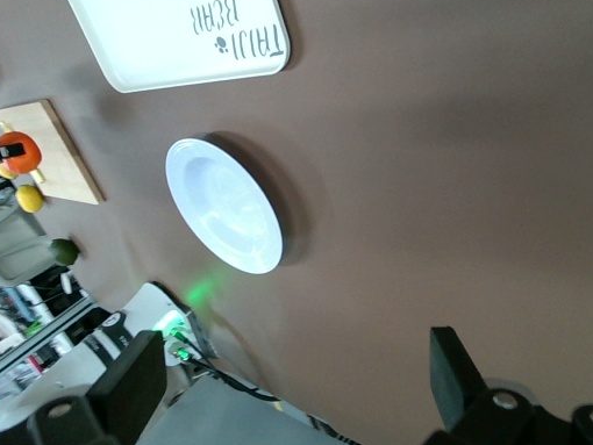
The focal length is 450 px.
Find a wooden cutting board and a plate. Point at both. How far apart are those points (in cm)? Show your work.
Wooden cutting board: pixel (68, 180), depth ≈ 101.2 cm
Plate: pixel (223, 203), depth ≈ 66.7 cm
Gap across the image ≈ 43.6 cm
Depth gap = 101.2 − 66.7 = 34.5 cm
Total distance = √(gap across the image² + depth gap²) = √(43.6² + 34.5²) = 55.6 cm
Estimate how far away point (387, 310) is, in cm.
57.3
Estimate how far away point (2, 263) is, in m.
2.022
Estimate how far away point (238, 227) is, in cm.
67.0
